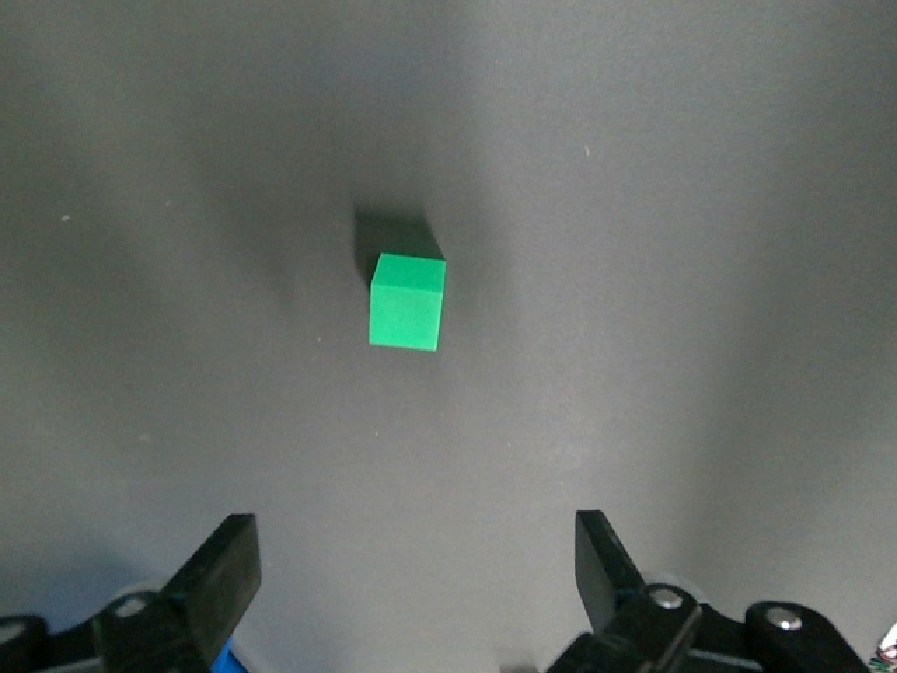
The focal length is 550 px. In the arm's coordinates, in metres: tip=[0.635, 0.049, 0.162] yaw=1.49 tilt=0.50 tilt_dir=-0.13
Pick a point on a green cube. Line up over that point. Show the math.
Green cube: pixel (409, 283)
Spot straight below the gripper: (437, 324)
Offset right in the image ≈ -0.013 m
Offset up in the image ≈ 0.020 m
Image right, in the arm's axes = (cos(yaw), sin(yaw)) = (cos(1.49), sin(1.49)) = (0.081, 0.997)
Image up, in the arm's axes = (-sin(yaw), cos(yaw)) = (-0.997, 0.081)
Move = offset right · image right + offset up · image up = -0.013 · (0.081, 0.997) + 0.020 · (-0.997, 0.081) = (-0.021, -0.011) m
Target = tip + move = (0.635, 0.049) + (-0.021, -0.011) = (0.614, 0.038) m
Distance to move = √((-0.021)² + (-0.011)²) = 0.024 m
Lined up before moving (within 0.02 m)? 0.024 ≥ 0.02, so no
